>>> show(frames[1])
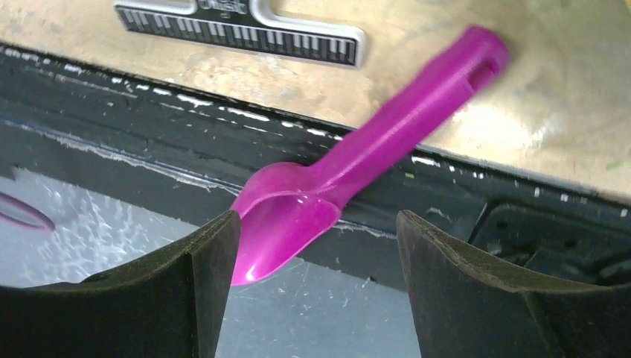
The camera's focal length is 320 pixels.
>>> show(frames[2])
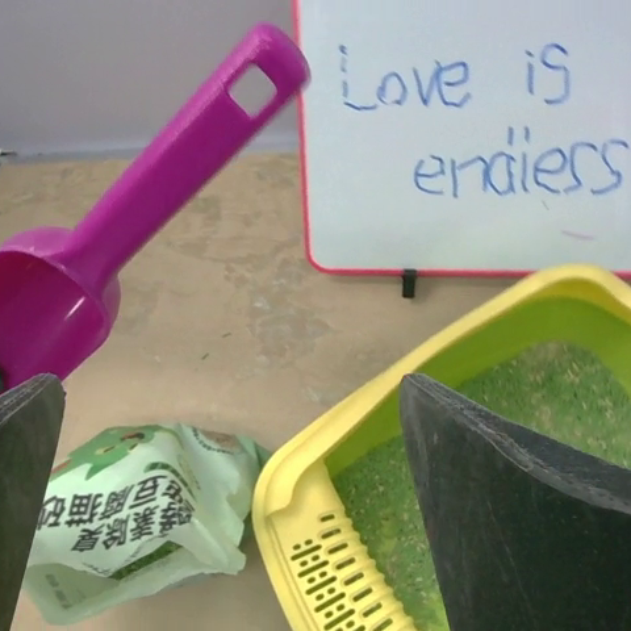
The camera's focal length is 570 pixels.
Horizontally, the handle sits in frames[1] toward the right.
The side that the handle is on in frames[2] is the left.
